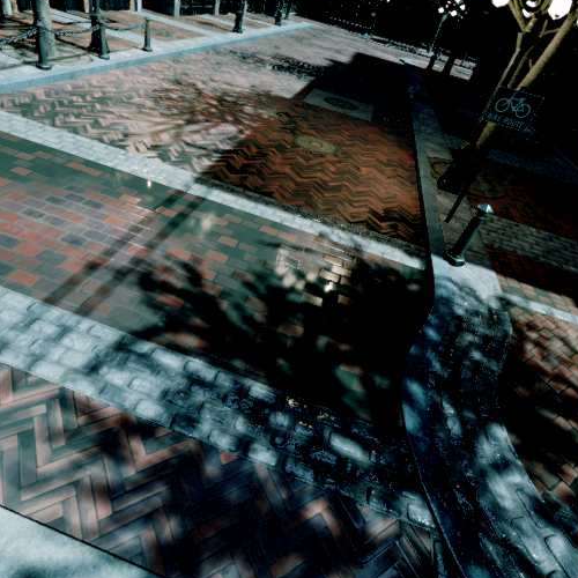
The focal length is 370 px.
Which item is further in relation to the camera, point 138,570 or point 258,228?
point 258,228

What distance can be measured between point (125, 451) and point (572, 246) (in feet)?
23.8

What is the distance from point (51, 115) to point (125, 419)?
232 inches

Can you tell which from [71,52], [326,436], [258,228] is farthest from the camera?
[71,52]

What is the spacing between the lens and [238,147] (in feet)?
22.1

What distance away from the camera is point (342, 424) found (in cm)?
302

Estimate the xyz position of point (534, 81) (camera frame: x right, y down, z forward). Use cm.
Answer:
(418, -356, 620)

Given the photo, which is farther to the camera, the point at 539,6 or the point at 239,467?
the point at 539,6

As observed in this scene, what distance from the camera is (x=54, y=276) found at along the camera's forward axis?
3.41 metres

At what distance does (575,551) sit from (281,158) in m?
6.21

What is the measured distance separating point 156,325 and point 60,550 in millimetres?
1636

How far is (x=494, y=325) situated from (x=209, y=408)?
3224 mm

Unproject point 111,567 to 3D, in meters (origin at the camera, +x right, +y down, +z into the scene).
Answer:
(-0.95, 1.48, 2.07)

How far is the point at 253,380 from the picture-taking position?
10.2 ft

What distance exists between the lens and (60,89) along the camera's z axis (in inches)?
273

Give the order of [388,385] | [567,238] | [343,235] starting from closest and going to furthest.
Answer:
[388,385], [343,235], [567,238]

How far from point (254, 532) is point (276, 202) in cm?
415

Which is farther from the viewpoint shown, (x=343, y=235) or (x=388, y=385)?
(x=343, y=235)

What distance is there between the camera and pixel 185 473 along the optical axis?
250 cm

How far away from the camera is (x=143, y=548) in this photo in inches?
85.4

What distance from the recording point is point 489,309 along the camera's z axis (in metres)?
4.44

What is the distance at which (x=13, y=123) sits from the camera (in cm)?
544

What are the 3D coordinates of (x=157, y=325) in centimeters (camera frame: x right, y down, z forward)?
(-117, 31, 329)
